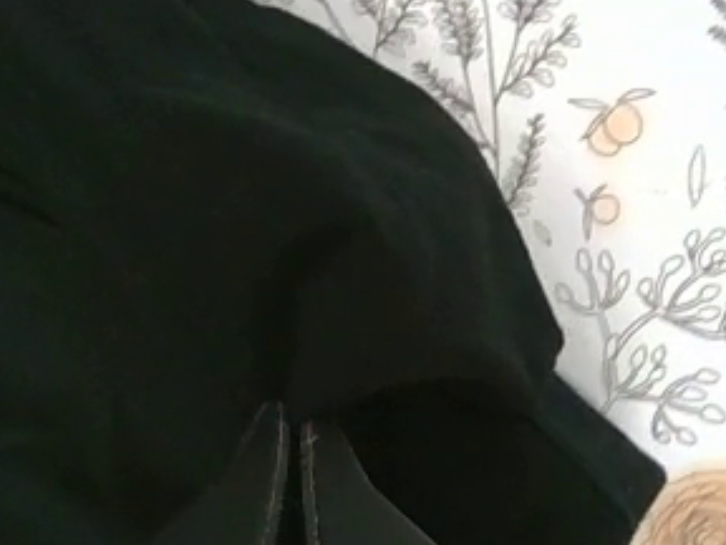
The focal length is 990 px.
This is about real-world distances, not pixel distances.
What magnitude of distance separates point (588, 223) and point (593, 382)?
39mm

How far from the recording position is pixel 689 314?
0.25 metres

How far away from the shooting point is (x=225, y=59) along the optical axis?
8.25 inches

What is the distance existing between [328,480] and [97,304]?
0.457ft

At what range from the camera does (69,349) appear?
23.5 cm

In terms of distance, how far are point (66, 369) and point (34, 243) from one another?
31mm

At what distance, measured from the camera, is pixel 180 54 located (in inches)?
7.98

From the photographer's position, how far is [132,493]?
0.777ft

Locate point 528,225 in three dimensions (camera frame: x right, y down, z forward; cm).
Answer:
(4.0, -1.1, 24.4)

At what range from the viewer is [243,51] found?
0.22 m

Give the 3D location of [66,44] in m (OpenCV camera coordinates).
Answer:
(-0.059, -0.045, 0.195)

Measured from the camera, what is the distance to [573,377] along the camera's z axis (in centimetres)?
24.8

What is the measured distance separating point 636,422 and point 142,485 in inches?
4.84

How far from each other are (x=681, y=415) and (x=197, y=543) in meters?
0.18

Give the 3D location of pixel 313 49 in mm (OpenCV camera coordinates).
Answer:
(-11, -51, 227)

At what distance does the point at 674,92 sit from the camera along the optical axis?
240mm

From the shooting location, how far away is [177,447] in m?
0.23
